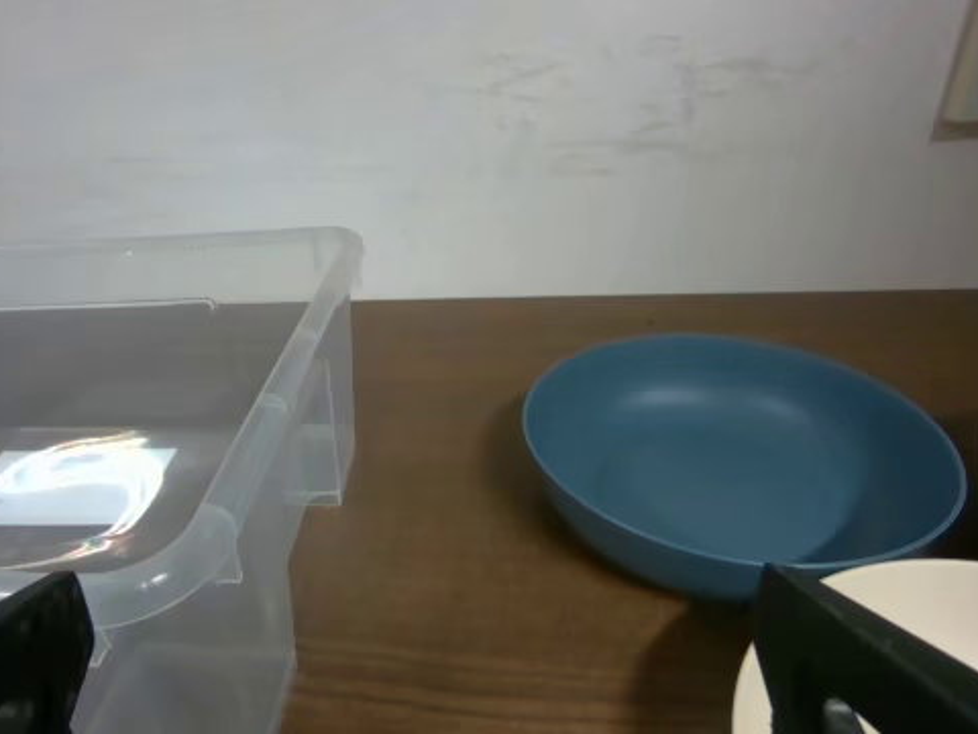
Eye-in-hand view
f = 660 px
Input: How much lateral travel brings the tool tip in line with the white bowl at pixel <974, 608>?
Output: 8.2 inches to the right
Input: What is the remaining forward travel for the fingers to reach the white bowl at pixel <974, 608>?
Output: 4.4 inches
